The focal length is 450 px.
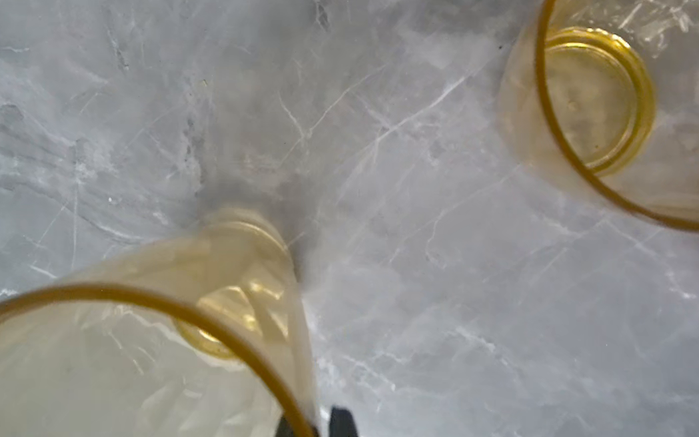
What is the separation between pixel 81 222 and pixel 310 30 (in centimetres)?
15.1

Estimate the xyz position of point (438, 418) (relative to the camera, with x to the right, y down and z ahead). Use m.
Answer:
(0.040, 0.086, 0.221)

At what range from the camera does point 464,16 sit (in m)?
0.21

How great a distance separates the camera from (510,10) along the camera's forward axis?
0.20 metres

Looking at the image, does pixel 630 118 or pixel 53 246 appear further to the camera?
pixel 53 246

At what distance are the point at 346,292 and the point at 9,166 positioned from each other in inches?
7.57

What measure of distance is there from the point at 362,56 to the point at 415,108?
0.03 metres

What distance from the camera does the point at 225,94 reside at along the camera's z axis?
0.708 feet

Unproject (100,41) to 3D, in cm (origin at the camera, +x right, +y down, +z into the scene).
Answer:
(-13.1, -8.7, 21.8)

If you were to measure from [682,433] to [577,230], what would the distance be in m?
0.09

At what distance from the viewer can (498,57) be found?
0.21 metres

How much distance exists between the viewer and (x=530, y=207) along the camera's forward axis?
211 mm

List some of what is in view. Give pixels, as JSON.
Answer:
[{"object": "amber glass", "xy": [87, 436]}]

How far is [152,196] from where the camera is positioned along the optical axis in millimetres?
222

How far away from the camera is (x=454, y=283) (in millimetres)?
216

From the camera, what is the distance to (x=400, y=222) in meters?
0.21
